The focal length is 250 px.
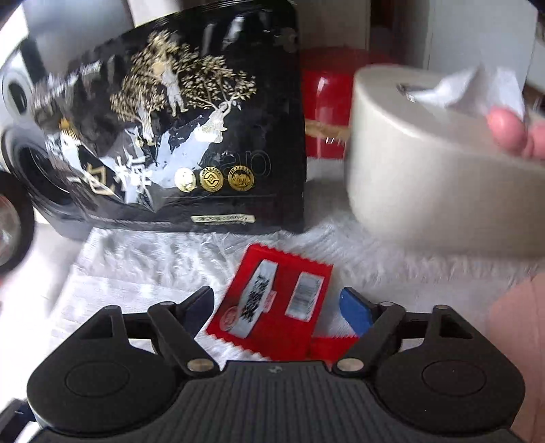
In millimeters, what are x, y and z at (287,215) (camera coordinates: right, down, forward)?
(8, -10, 177)

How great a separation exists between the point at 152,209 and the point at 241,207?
0.075 metres

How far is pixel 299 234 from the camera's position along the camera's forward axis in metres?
0.191

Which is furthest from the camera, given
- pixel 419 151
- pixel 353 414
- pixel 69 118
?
pixel 69 118

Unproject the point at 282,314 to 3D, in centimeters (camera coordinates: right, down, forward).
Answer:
(0.4, 5.1, 14.8)

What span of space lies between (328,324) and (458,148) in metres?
0.126

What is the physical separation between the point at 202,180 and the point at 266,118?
0.199 ft

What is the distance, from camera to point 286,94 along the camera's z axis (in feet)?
0.417

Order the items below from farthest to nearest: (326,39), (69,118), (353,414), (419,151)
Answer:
1. (326,39)
2. (69,118)
3. (419,151)
4. (353,414)

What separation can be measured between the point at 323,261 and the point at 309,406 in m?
0.136

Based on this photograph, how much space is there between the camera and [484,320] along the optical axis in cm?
13.0

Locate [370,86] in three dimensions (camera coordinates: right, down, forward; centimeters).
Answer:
(6.1, -9.2, 13.6)

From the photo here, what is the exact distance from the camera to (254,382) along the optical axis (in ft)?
0.165

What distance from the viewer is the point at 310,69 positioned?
0.369 m

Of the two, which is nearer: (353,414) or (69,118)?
(353,414)

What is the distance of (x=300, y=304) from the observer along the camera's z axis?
5.93 inches

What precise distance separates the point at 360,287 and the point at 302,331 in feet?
0.167

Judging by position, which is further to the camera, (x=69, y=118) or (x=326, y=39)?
(x=326, y=39)

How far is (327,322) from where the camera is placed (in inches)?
5.92

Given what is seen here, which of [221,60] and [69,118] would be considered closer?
[221,60]

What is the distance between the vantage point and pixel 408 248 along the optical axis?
172 millimetres

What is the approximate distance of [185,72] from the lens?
0.120m

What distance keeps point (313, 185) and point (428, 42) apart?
0.762 metres
